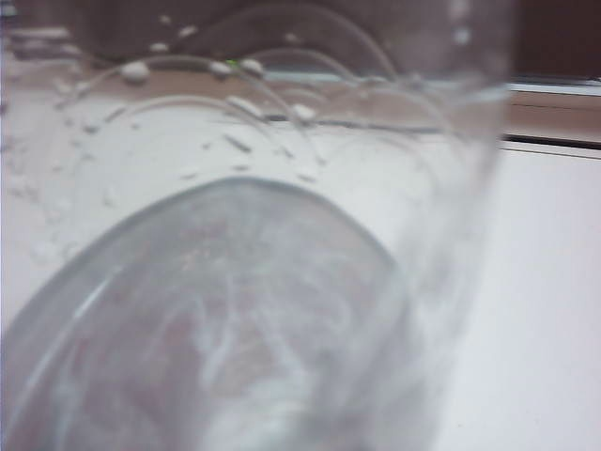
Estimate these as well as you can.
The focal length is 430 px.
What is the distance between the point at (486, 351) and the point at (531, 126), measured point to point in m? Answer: ~0.282 m.
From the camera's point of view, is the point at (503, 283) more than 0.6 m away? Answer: Nope.
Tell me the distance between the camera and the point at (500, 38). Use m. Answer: ~0.452 m.
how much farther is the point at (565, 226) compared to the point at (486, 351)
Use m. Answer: ~0.075 m.
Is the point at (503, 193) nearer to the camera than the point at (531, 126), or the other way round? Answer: The point at (503, 193).
